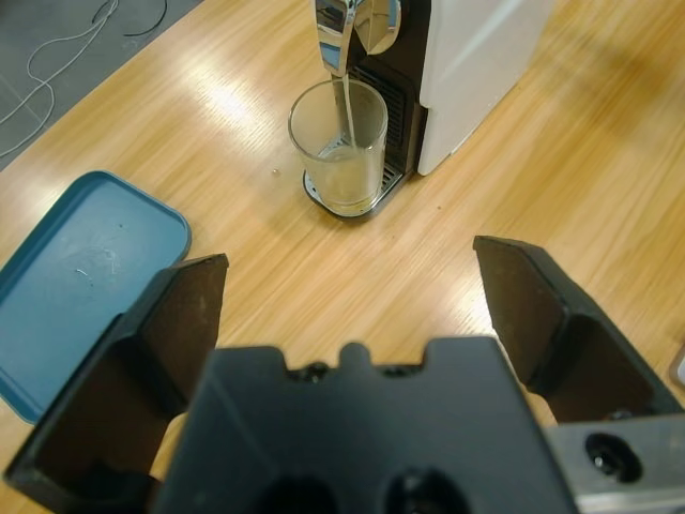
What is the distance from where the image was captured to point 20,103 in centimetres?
148.5

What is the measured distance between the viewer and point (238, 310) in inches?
12.21

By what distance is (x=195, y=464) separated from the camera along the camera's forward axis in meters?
0.043

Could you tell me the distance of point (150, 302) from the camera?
80mm

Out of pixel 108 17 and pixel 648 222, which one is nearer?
pixel 648 222

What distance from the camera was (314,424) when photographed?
0.046 meters

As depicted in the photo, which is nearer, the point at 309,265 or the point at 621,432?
the point at 621,432

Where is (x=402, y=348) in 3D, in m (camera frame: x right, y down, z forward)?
(0.048, 0.064, 0.287)

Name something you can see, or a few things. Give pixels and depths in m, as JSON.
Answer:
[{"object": "coffee", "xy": [345, 182], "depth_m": 0.260}]

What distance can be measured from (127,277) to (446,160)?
1.162 ft

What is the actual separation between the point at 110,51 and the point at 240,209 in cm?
188.1

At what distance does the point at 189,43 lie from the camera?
0.415 m

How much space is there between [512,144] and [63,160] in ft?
1.701

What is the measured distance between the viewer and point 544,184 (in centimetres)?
32.0

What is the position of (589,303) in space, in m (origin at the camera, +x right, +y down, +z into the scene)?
(0.055, 0.006, 0.073)

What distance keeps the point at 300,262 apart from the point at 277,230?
0.044 meters

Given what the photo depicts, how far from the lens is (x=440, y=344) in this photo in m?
0.057

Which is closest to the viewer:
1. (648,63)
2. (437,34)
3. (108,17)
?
(437,34)
